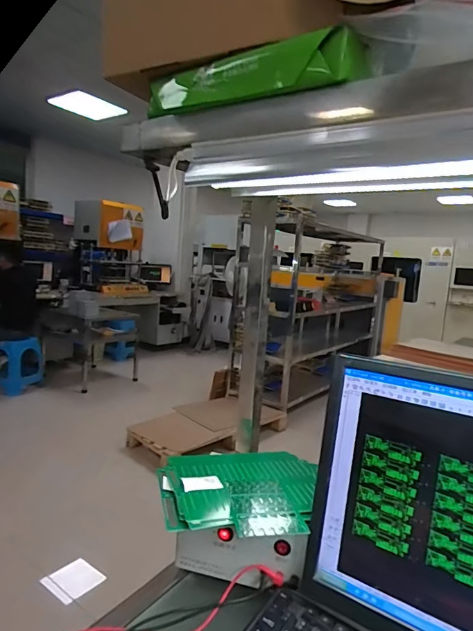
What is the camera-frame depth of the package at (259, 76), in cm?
37.4
